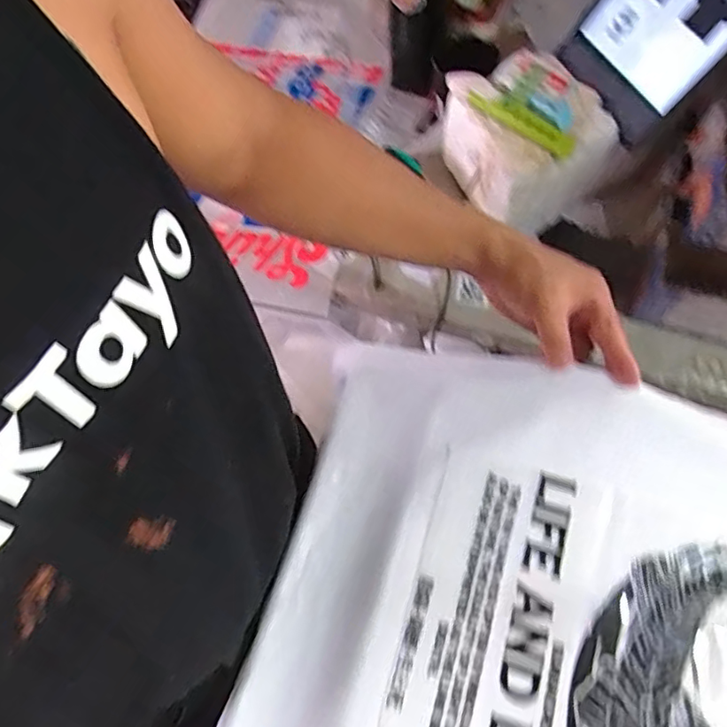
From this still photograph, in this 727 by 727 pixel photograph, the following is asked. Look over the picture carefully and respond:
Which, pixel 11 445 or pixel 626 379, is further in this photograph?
pixel 626 379

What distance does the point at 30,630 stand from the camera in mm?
209

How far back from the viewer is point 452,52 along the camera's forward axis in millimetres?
675

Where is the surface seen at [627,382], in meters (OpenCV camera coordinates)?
(0.208, 0.015, 0.438)

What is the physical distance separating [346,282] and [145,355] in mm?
461

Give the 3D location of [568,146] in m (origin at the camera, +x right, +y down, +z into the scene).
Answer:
(0.216, -0.227, 0.587)

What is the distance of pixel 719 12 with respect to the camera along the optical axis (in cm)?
53.9

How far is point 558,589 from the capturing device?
1.319 feet

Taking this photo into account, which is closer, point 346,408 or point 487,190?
point 346,408

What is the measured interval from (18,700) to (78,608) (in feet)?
0.114

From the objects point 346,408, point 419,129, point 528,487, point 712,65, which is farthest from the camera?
point 419,129

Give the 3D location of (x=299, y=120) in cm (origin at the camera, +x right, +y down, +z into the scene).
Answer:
(-4.3, -16.6, 38.7)

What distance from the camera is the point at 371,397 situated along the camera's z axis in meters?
0.479

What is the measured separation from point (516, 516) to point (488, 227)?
22.5cm

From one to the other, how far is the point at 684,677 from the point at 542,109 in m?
0.539

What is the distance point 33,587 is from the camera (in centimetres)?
20.8

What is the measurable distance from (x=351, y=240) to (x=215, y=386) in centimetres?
20.9

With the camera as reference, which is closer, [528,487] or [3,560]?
[3,560]

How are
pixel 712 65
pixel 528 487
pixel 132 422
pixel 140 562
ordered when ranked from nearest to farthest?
pixel 132 422, pixel 140 562, pixel 528 487, pixel 712 65

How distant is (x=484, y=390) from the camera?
46.1 cm

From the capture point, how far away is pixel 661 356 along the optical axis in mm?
633

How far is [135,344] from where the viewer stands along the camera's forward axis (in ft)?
0.708

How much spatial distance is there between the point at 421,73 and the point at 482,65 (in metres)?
0.122
